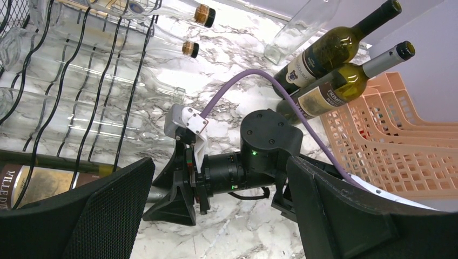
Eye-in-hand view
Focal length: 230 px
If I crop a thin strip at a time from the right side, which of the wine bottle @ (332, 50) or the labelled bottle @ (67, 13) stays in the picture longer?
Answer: the labelled bottle
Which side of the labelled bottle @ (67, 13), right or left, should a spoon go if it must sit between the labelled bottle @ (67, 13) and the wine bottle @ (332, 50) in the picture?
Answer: right
